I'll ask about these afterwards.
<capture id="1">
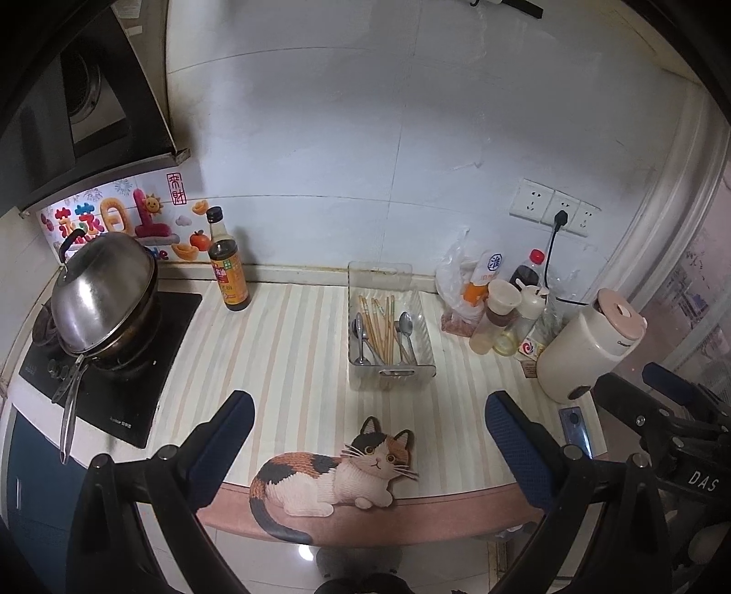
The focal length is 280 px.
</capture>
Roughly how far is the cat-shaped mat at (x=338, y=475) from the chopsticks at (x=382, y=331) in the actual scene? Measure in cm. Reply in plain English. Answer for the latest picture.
Close to 31.5 cm.
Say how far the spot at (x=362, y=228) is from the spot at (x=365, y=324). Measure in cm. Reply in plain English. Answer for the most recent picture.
They're about 20.8 cm apart.
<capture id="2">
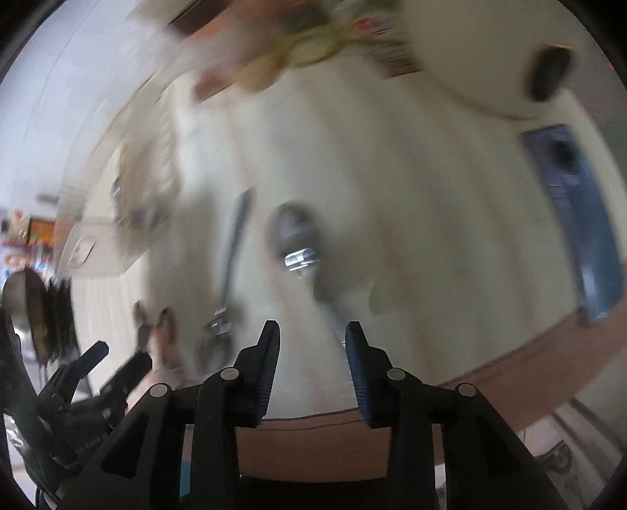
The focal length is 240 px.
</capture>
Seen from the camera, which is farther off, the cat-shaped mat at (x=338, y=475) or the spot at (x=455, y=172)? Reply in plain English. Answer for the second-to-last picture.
The spot at (x=455, y=172) is the farther one.
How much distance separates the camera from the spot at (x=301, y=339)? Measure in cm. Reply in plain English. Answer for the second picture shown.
That's 16.7 cm.
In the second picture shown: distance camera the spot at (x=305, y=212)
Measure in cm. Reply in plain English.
Maybe 16.8 cm.
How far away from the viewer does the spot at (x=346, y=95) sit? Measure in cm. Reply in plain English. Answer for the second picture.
Looks like 16.2 cm.
